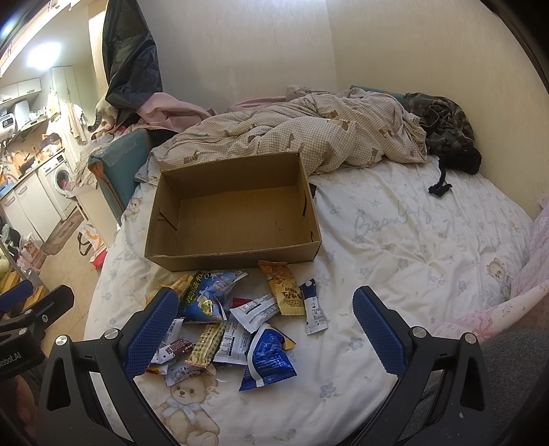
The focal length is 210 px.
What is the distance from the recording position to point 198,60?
4.069 feet

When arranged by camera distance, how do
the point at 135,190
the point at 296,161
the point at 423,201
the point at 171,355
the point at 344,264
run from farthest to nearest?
the point at 135,190
the point at 423,201
the point at 296,161
the point at 344,264
the point at 171,355

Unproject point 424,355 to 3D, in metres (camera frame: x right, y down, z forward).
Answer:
(0.055, 0.044, 0.047)

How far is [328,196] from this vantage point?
0.498 metres

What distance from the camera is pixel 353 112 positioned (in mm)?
612

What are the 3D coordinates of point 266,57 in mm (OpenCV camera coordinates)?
(7, -1393, 1316)

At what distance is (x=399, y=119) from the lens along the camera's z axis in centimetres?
60.0

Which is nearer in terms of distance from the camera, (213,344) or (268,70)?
(213,344)

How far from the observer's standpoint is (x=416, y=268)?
0.970ft

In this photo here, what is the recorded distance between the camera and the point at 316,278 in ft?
1.106

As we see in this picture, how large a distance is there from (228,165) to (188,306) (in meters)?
0.263

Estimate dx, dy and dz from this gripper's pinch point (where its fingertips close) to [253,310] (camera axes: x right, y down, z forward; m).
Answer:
(-0.018, 0.075, 0.142)

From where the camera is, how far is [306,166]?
1.886 ft

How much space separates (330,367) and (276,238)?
0.252 meters

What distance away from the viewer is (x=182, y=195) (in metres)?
0.456

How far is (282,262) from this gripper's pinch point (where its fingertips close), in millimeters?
232

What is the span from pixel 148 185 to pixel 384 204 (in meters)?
0.777

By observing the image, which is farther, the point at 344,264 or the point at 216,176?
the point at 216,176

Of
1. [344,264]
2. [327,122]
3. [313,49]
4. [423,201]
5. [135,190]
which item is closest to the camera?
[344,264]

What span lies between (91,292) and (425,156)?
180.7 centimetres

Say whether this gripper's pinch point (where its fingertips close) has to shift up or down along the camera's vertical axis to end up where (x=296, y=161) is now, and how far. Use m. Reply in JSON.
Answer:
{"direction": "up", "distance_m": 0.165}

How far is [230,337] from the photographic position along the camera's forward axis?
9.83 inches

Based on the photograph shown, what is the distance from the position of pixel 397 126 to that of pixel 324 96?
30.3 centimetres

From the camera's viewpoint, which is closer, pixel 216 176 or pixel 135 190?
pixel 216 176

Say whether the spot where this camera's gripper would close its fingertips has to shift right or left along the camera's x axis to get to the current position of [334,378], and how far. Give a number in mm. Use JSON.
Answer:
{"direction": "right", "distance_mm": 85}

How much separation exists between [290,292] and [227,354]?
130 millimetres

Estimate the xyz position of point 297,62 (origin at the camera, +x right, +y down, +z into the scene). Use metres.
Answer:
(0.267, -1.394, 1.364)
